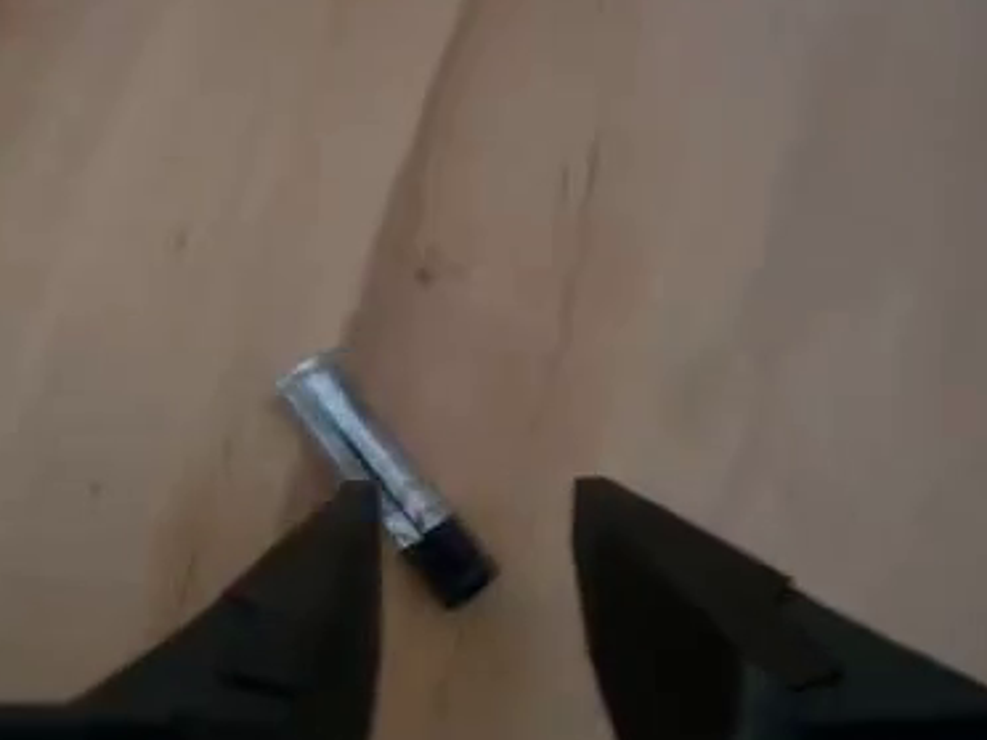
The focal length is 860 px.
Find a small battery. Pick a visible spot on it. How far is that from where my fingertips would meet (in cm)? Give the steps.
Where the fingertips would meet: at (467, 521), depth ≈ 11.0 cm
Small battery: at (444, 553), depth ≈ 13.0 cm
Ahead = object depth - fingertip depth = 13.0 - 11.0 = 2.0 cm
Right of the fingertips ≈ -0.2 cm
Down from the fingertips ≈ 0.8 cm
Total distance = √(ahead² + right² + down²) = √(2.0² + (-0.2)² + 0.8²) = 2.2 cm
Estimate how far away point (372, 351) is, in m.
0.138
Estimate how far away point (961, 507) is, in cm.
14.6
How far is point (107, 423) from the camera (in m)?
0.131
